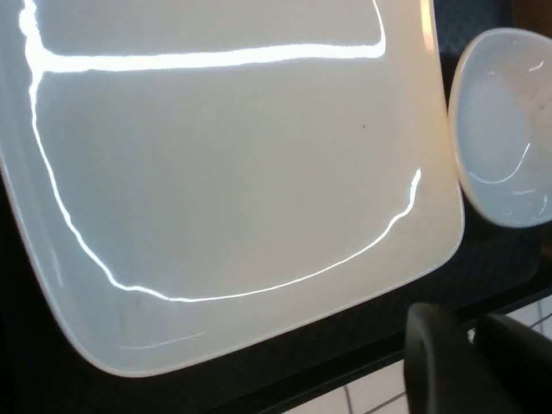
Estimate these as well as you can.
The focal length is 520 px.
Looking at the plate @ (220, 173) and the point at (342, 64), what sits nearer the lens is the plate @ (220, 173).
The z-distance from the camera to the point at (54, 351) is 0.211 metres.
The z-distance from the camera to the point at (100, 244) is 0.213 metres.
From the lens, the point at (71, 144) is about 0.207 metres away.
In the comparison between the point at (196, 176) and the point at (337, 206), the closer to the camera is the point at (196, 176).
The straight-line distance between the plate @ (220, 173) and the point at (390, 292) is 0.130 metres.
